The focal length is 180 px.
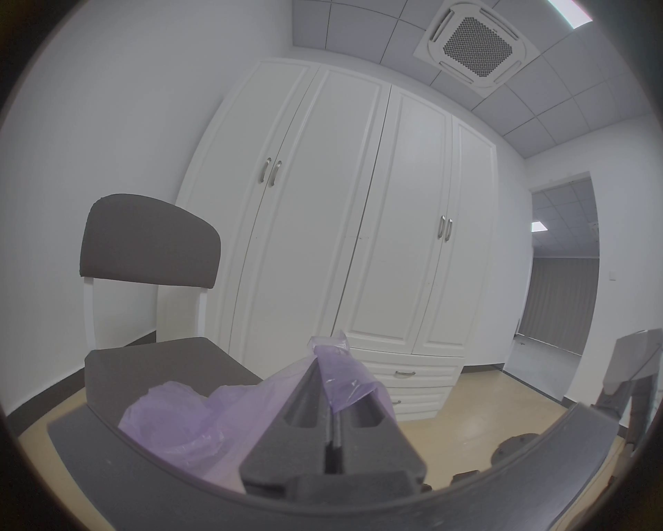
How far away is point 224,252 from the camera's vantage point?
634 mm

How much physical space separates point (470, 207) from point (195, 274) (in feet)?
3.931

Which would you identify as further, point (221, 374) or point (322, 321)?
point (322, 321)

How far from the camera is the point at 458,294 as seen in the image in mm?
762

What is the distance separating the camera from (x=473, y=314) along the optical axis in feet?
2.564

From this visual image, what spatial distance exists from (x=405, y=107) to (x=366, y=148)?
0.392 metres

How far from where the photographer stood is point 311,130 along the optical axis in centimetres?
65.1

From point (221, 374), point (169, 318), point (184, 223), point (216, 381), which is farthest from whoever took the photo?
point (169, 318)

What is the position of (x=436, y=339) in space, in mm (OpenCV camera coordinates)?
(520, 360, 760)

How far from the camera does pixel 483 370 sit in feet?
4.887

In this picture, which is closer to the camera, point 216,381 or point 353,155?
point 216,381

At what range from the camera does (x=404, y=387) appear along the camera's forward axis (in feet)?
2.444

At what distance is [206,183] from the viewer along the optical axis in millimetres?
612

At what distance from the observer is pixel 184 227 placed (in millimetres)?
393

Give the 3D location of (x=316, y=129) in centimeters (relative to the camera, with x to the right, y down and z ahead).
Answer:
(-6.1, -59.1, 65.3)

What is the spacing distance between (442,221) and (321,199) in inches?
21.98

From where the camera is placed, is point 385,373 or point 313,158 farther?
point 385,373

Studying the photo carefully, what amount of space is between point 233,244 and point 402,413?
117.5cm

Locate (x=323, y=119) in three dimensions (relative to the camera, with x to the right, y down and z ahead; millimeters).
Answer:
(-35, -650, 653)

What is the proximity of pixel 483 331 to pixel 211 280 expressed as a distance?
2.268 m

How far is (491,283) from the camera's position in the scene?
1399 mm

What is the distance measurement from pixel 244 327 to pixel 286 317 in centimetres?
17.9

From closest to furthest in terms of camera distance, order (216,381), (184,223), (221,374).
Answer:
1. (216,381)
2. (221,374)
3. (184,223)
